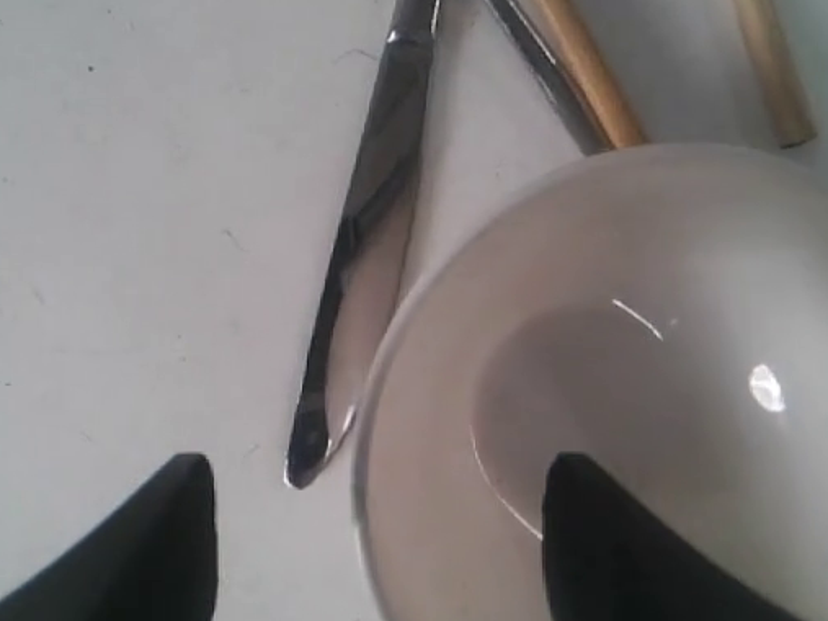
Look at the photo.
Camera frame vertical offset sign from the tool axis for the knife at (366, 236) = Up.
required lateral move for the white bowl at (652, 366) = Right.
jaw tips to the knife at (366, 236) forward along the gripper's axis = 3.1 inches.
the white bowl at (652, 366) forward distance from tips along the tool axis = 2.6 inches.
